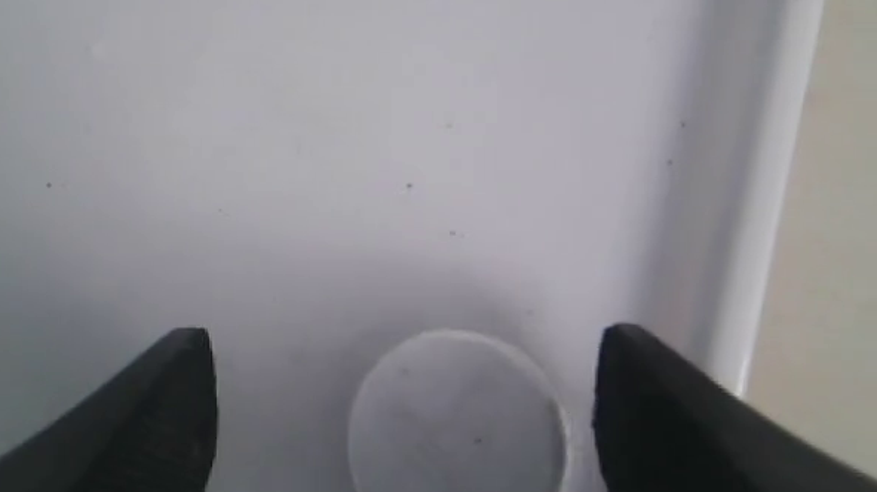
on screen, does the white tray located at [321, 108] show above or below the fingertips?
above
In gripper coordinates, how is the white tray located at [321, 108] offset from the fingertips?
0.020 m left, 0.027 m up, 0.071 m forward
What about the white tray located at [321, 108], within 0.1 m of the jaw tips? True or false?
true
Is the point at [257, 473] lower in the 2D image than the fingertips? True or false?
true
